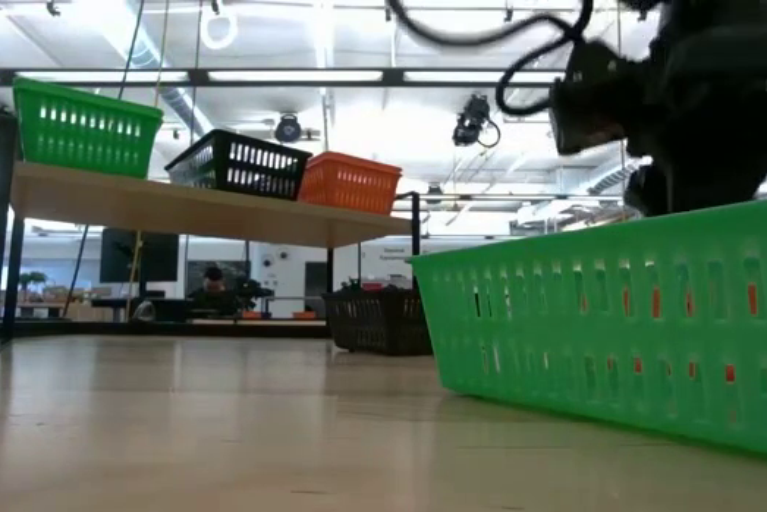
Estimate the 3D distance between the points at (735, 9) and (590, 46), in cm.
7.4
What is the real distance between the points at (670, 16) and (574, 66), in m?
0.071
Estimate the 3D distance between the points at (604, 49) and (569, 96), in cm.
3.0
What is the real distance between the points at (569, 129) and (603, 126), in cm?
2.2
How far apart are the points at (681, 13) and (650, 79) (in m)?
0.048
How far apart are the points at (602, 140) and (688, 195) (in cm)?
8.7
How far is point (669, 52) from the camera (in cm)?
21.5
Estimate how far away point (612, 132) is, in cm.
31.0
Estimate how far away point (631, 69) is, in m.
0.276
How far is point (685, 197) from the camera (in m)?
0.245
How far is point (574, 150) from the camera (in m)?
0.329
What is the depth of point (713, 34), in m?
0.207
